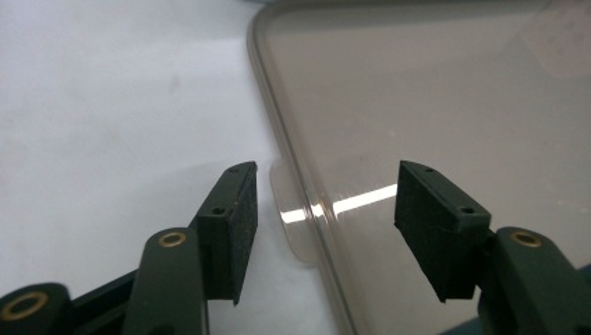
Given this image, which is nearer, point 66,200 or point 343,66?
point 66,200

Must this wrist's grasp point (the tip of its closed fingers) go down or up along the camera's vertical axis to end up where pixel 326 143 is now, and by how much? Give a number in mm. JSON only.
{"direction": "up", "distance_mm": 19}

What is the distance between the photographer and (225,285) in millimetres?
71

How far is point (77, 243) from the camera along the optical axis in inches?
4.08

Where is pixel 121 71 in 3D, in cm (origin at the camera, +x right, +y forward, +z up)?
(-8.0, 13.8, 4.4)

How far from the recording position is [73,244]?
0.338 feet

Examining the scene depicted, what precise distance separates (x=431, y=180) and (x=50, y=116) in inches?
5.69

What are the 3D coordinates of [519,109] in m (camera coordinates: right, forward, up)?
(0.129, 0.174, 0.034)

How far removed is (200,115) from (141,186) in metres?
0.04

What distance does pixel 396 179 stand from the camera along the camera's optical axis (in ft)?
0.45

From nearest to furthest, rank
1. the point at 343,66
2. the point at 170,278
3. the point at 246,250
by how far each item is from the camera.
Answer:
the point at 170,278 → the point at 246,250 → the point at 343,66

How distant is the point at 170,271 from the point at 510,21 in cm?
26.7

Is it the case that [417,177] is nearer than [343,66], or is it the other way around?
[417,177]

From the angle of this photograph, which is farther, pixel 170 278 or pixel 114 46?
pixel 114 46

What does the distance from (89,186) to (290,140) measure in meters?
0.08

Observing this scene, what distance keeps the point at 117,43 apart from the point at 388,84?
138 mm

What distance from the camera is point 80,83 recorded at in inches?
5.18

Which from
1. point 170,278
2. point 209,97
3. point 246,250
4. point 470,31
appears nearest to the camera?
point 170,278

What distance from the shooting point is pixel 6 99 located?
12.2 cm

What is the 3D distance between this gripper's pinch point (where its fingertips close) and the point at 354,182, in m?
0.03

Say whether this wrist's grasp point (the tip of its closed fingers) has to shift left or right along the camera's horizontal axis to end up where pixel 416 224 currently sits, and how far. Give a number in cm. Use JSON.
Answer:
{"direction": "right", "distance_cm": 2.4}

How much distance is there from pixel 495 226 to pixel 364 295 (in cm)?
6.3

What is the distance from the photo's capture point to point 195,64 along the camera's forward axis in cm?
14.7

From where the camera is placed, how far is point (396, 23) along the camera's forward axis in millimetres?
190

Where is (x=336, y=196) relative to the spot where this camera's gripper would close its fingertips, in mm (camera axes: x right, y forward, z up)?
(8, 15, -5)

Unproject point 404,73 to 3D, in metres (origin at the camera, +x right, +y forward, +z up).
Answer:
(0.062, 0.171, 0.053)

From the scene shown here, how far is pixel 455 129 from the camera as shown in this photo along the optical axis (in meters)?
0.16
